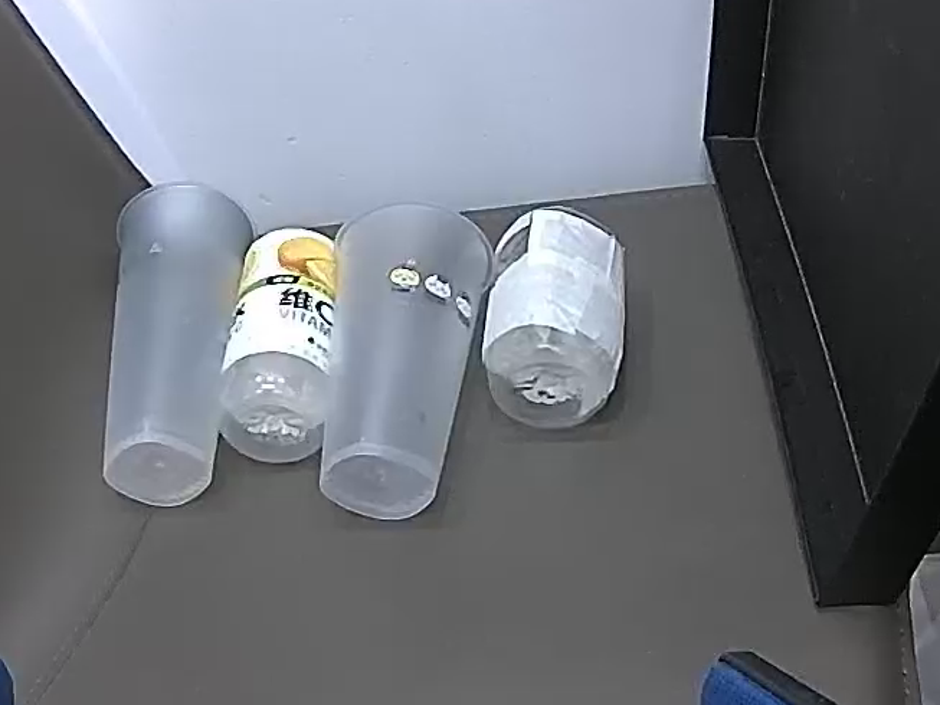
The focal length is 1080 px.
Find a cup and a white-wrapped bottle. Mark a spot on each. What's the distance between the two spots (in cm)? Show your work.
Cup: pixel (413, 265), depth ≈ 52.1 cm
White-wrapped bottle: pixel (287, 304), depth ≈ 54.3 cm
Gap in the image plane ≈ 6.5 cm
Depth gap = 54.3 − 52.1 = 2.2 cm
Total distance = √(gap in the image plane² + depth gap²) = √(6.5² + 2.2²) = 6.9 cm
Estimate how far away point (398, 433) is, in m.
0.477
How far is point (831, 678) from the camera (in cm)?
37.9
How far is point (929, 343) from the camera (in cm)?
36.1
